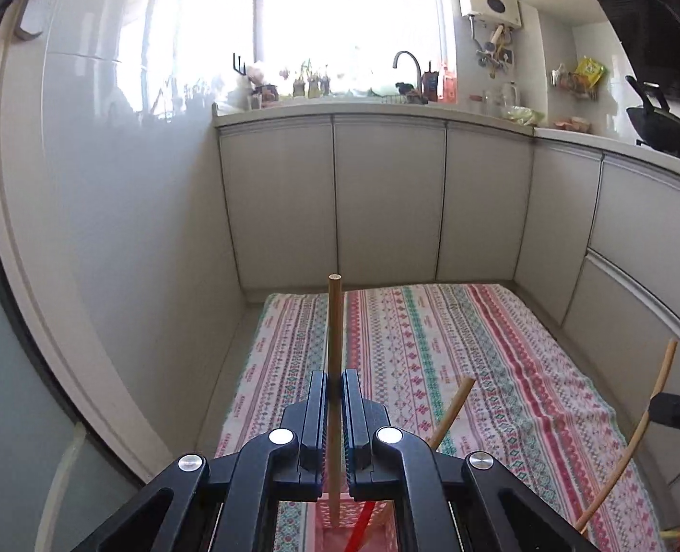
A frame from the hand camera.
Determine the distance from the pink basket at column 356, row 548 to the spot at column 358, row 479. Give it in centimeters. 20.2 cm.
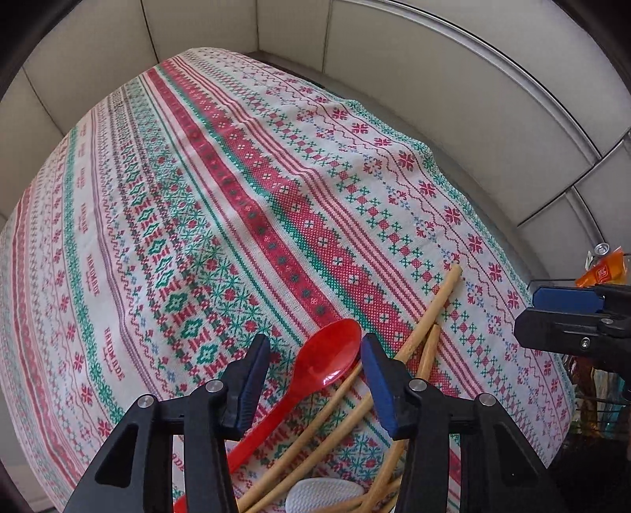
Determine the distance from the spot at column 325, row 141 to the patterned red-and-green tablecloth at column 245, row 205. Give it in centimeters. 9.1 cm.
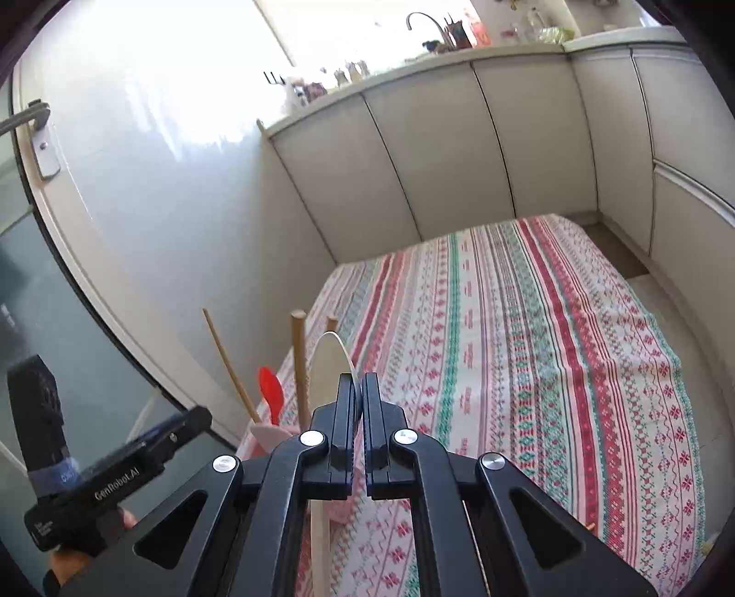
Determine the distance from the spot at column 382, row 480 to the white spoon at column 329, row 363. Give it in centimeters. 7.5 cm.
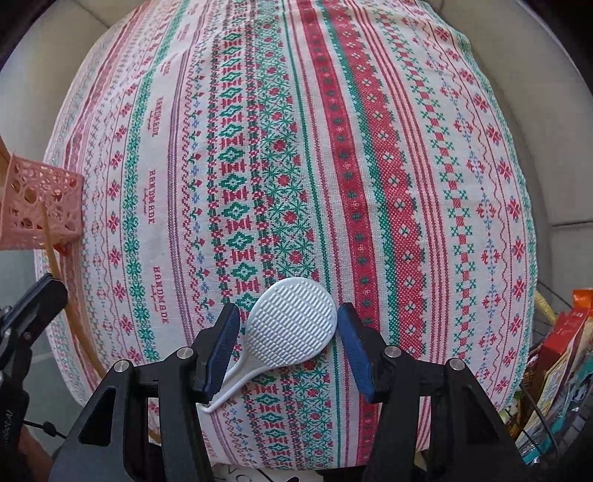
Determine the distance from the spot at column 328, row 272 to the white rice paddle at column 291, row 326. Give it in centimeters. 3.6 cm.
